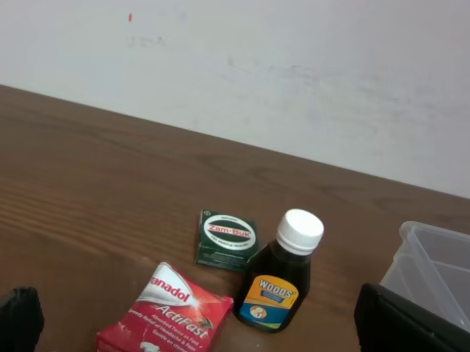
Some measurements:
Q: Swiping the white cap seen at (301,229) toward the gripper: right or left, from the camera's view?
A: left
Q: Which way should the gripper move sideways to back away from the white cap seen at (301,229), left or right, from the camera's view?
A: left
